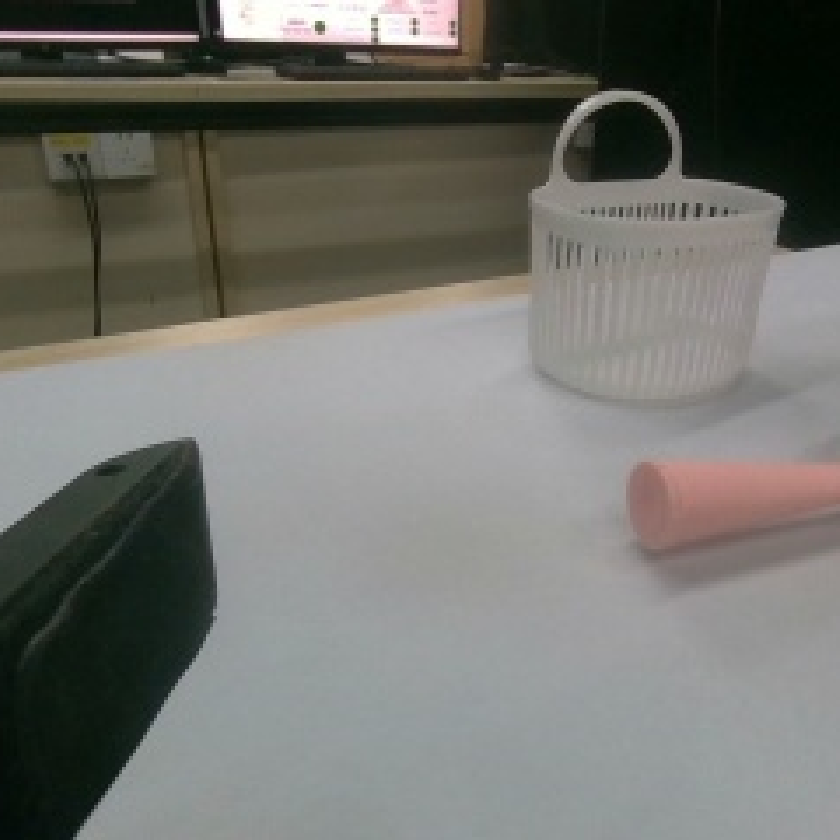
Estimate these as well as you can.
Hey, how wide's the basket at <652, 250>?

~12.0 centimeters.

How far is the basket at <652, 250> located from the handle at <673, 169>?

~11.5 centimeters.

